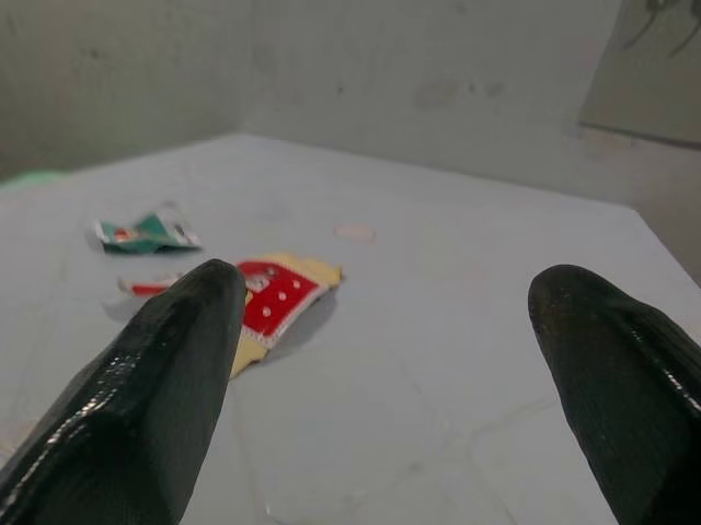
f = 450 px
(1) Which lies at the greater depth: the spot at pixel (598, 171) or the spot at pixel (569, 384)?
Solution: the spot at pixel (598, 171)
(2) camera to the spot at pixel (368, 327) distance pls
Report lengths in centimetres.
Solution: about 34.3 centimetres
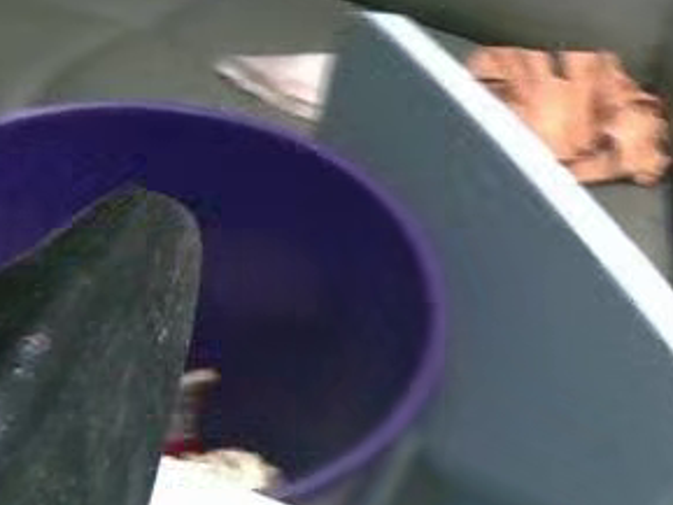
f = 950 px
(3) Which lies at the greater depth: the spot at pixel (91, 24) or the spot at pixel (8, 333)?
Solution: the spot at pixel (91, 24)
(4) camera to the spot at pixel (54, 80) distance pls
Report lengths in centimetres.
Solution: about 85.4 centimetres
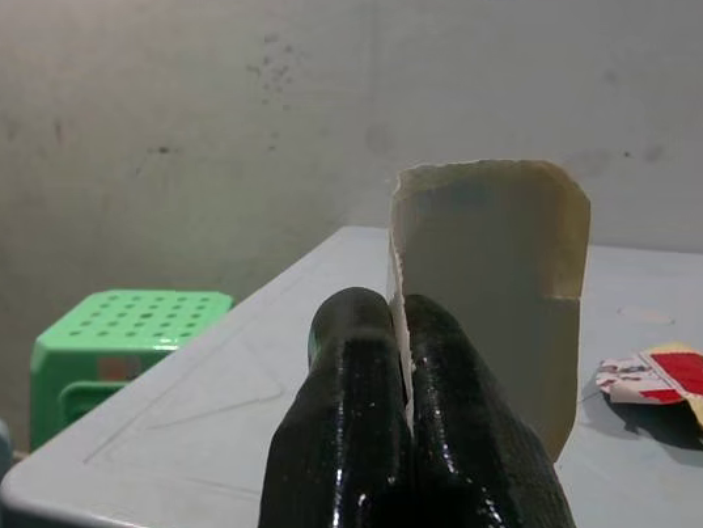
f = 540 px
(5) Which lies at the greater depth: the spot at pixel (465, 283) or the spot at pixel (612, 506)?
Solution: the spot at pixel (612, 506)
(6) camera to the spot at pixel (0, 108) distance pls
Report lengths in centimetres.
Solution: about 100.9 centimetres
